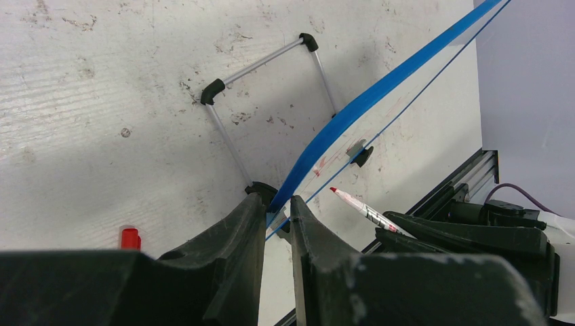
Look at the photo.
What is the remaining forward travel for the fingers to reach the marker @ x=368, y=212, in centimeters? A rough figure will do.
Around 6 cm
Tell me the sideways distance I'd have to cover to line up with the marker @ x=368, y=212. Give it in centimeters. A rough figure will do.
Right 8 cm
